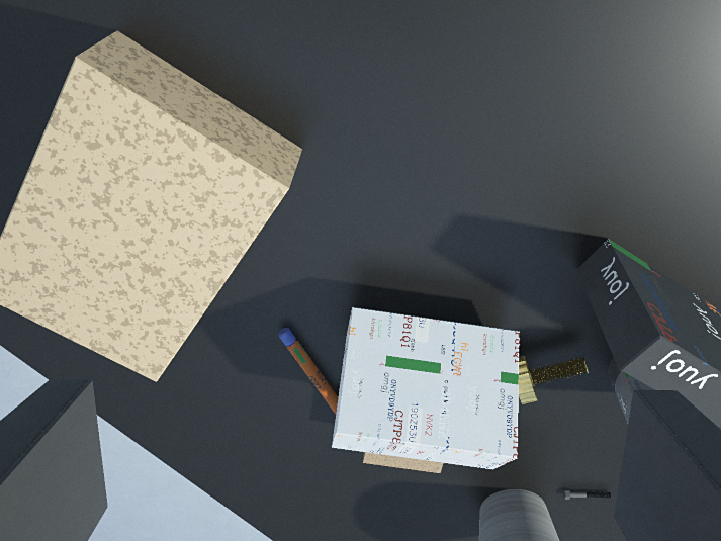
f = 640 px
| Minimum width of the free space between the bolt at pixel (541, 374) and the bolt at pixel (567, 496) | 0.112 m |
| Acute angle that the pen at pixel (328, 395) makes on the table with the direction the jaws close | 62 deg |
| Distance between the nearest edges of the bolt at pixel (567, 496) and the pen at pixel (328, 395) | 0.160 m |
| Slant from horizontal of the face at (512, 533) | 83 deg |
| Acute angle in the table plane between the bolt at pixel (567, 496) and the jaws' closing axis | 3 deg |
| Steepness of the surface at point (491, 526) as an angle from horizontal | 82 deg |
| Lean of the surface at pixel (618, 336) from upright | 0 deg |
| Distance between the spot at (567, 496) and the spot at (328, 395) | 0.195 m |
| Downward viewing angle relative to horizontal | 57 deg |
